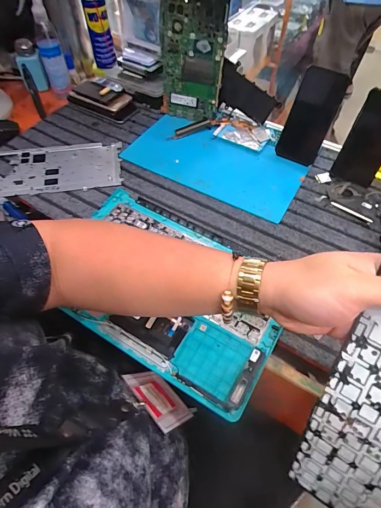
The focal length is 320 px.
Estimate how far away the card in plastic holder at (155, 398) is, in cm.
47.4
